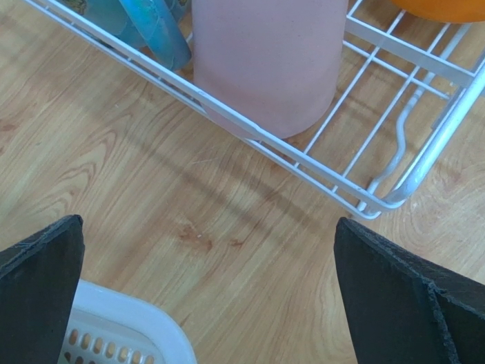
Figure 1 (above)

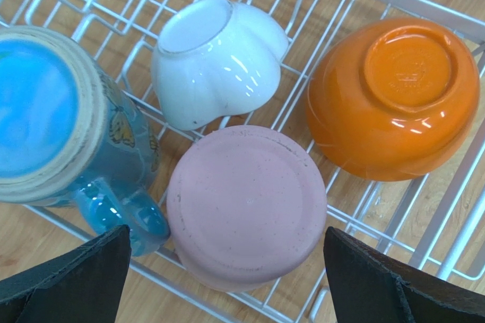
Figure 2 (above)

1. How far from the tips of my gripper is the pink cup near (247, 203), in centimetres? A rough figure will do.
about 3 cm
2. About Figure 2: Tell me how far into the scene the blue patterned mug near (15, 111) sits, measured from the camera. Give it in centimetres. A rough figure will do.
about 16 cm
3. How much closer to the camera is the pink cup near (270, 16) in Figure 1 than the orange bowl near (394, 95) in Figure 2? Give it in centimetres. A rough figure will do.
3 cm
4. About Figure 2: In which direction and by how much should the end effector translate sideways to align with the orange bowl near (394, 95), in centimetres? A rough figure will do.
right: 10 cm
